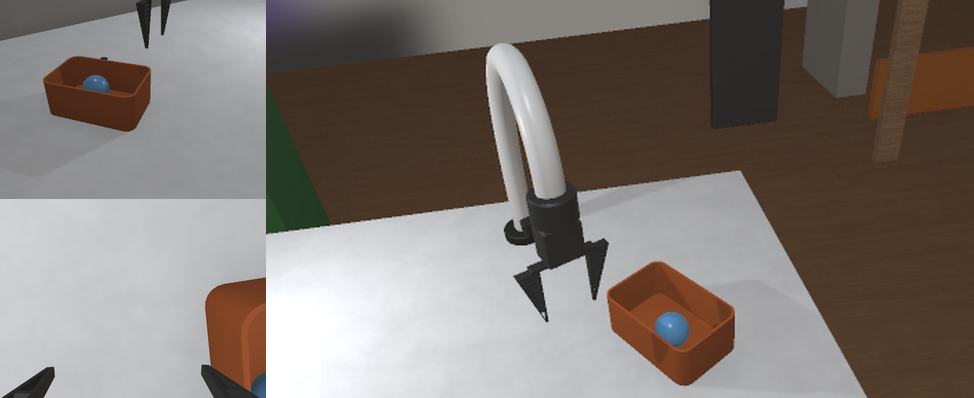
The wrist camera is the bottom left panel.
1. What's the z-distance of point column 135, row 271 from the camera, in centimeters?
About 21 centimeters from the camera.
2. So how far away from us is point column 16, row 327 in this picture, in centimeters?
Depth: 22 centimeters.
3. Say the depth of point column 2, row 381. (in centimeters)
Depth: 24 centimeters.
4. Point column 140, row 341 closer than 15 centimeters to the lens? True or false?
False.
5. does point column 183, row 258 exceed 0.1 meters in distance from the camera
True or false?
True.
